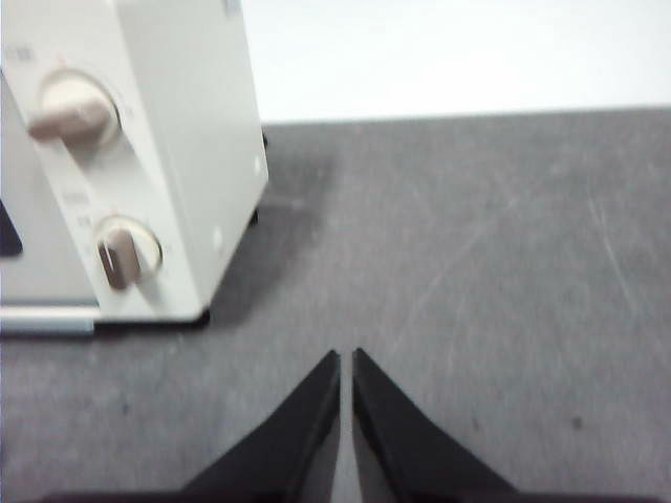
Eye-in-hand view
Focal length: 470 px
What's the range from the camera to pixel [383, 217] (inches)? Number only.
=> 17.5
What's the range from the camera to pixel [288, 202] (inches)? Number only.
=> 18.9
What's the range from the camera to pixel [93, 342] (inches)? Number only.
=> 12.5
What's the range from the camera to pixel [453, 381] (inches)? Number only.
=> 10.8
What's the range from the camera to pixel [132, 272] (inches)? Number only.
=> 10.2
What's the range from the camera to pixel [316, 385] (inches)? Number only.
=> 3.9
